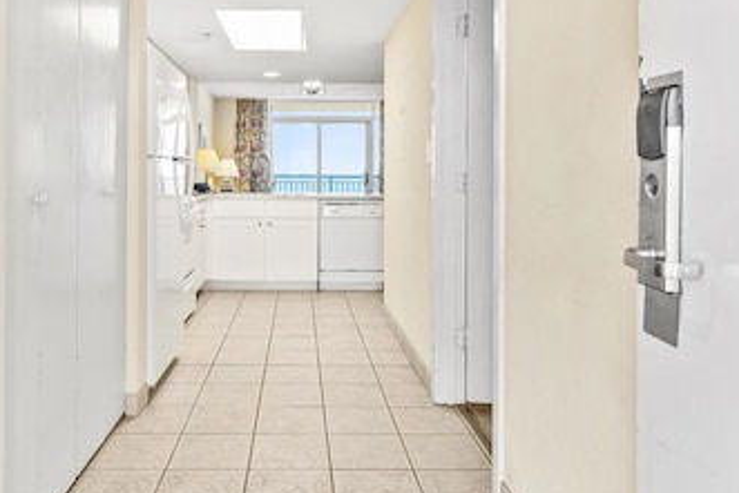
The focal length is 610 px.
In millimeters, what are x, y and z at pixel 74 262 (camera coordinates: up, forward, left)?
(-50, 2000, 1008)

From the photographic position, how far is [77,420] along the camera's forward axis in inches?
83.2

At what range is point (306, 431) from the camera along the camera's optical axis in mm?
2749

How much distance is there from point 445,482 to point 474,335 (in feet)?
2.89

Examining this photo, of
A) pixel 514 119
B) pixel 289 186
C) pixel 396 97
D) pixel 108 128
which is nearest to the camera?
pixel 514 119

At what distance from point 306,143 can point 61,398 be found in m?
5.87

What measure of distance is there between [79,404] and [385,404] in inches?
58.2

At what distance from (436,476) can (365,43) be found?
10.9ft

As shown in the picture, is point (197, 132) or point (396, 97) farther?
point (197, 132)

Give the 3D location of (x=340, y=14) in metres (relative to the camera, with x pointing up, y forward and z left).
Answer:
(1.51, 3.83, 0.20)

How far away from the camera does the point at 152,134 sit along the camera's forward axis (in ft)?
9.31

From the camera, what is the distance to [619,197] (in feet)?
4.42

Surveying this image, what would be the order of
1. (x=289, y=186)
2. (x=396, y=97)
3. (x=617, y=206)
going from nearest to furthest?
(x=617, y=206)
(x=396, y=97)
(x=289, y=186)

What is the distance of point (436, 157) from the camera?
2999 millimetres

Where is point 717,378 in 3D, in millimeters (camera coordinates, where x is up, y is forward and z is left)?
(-155, 836, -421)

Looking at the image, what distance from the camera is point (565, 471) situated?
1.67 metres

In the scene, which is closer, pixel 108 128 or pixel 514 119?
pixel 514 119

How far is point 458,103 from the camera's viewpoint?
9.69 ft

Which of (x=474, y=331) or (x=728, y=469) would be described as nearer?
(x=728, y=469)

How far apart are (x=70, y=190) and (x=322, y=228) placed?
405 centimetres

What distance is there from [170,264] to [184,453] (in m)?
1.12

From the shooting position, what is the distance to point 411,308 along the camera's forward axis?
12.5 ft

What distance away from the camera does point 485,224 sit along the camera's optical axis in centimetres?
305
